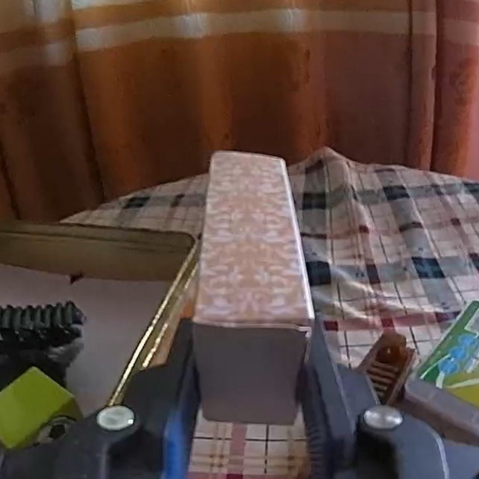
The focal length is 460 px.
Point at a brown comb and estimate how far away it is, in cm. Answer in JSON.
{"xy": [385, 364], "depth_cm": 21.4}
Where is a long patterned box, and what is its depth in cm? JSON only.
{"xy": [252, 260], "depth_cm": 10.7}
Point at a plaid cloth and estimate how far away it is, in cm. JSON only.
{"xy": [411, 223], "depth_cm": 35.3}
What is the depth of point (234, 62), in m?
0.653
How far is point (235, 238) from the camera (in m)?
0.114
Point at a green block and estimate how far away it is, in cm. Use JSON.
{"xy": [25, 405], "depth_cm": 16.4}
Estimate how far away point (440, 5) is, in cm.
57.5
